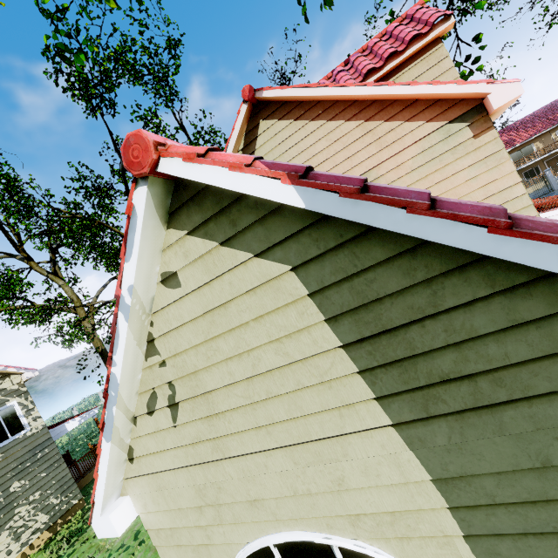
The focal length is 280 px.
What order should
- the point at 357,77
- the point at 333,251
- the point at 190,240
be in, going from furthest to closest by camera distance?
the point at 357,77
the point at 190,240
the point at 333,251

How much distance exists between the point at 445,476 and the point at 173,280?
2893mm

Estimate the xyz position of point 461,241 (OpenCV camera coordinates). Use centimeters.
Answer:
(105, -22, 161)

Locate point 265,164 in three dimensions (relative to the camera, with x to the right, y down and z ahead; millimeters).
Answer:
(-100, -848, 2064)

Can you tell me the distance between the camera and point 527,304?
1800 millimetres

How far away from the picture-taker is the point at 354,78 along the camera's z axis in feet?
21.7

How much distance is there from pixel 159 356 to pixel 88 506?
1439 centimetres

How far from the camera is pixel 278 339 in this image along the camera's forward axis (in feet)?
8.27

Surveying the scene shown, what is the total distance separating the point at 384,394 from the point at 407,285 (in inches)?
36.0

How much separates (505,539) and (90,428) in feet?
113

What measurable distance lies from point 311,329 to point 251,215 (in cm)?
109

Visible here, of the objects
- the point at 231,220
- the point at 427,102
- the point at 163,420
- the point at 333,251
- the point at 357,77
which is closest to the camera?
the point at 333,251

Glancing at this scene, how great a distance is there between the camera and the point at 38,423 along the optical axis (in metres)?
12.1

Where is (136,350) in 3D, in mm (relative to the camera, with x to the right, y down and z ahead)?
(-1539, 767, 3012)

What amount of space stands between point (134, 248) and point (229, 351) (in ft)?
4.26

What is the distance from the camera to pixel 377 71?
249 inches

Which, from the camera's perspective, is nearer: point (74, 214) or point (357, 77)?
point (357, 77)

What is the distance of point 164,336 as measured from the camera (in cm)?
302

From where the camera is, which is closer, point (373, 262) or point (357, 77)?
point (373, 262)

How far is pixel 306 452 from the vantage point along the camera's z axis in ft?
8.65

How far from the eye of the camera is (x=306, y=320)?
2.37 metres

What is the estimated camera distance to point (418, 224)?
1.67 metres
